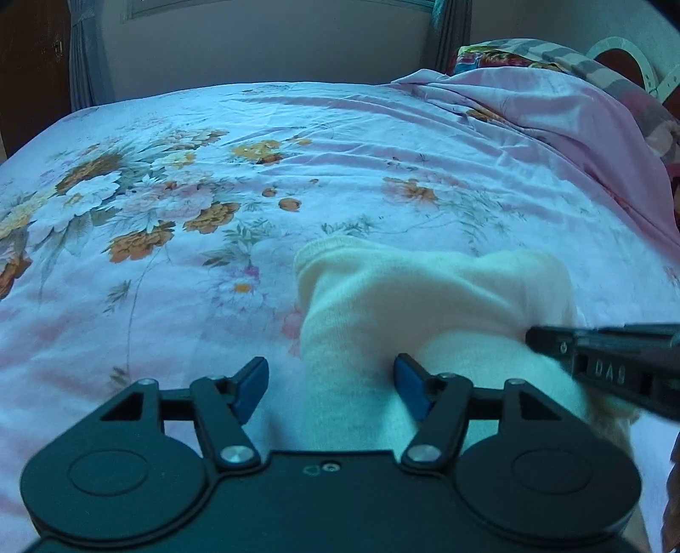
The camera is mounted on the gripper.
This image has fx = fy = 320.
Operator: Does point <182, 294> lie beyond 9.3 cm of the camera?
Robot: yes
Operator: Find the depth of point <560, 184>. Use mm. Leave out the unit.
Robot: 405
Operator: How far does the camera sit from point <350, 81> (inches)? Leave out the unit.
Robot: 54.0
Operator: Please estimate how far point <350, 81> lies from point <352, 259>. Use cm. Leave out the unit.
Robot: 158.6
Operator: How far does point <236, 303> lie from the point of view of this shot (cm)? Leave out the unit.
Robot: 19.8
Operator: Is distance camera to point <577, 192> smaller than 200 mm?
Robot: no
